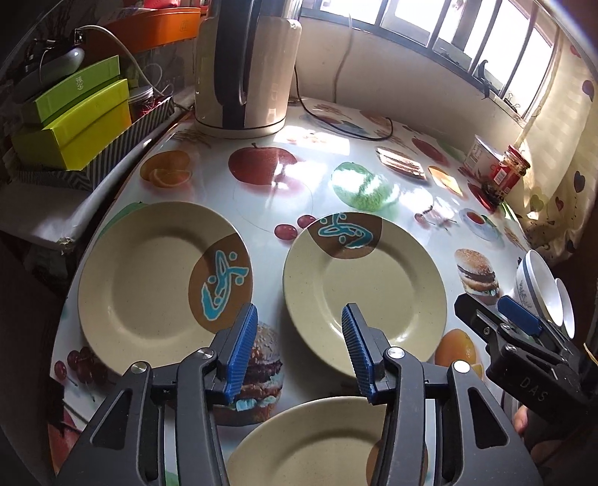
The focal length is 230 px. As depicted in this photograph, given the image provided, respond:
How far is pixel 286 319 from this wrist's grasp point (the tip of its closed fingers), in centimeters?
3.7

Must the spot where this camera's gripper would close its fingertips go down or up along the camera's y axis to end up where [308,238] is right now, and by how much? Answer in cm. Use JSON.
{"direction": "up", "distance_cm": 4.4}

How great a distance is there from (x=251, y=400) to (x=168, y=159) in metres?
0.27

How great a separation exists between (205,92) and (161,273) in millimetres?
242

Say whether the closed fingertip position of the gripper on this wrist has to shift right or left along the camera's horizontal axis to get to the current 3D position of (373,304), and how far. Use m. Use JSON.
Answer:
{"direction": "right", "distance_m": 0.061}

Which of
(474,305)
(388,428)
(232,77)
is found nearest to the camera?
(388,428)

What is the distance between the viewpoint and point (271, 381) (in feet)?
0.45

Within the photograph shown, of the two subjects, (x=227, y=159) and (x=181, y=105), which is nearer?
(x=227, y=159)

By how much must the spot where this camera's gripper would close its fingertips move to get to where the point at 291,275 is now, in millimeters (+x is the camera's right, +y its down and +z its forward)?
(-4, -17, 32)

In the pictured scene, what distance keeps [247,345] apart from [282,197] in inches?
6.60

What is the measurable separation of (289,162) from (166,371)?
0.835 feet

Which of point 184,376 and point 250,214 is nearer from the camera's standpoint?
point 184,376

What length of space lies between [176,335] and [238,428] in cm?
7.6

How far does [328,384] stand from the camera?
0.464 feet

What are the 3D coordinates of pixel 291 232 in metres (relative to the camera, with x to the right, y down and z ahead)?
(-0.005, -0.017, 0.208)

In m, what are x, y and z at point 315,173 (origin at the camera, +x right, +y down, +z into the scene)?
(0.022, -0.092, 0.264)

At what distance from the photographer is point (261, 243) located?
196 mm

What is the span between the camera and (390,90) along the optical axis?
426 mm

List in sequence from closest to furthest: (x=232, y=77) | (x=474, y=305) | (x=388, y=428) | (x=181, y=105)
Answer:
(x=388, y=428) < (x=474, y=305) < (x=232, y=77) < (x=181, y=105)

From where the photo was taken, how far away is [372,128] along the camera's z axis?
0.39 metres

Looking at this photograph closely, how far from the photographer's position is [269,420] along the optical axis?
111 mm

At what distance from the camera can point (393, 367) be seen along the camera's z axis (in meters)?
0.07

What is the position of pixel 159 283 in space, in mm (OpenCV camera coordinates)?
(-105, 25, 150)

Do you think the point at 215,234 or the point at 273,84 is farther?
the point at 273,84

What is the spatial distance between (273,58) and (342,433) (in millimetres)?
371

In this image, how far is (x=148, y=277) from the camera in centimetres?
15.1

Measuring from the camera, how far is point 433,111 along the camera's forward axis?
0.44 meters
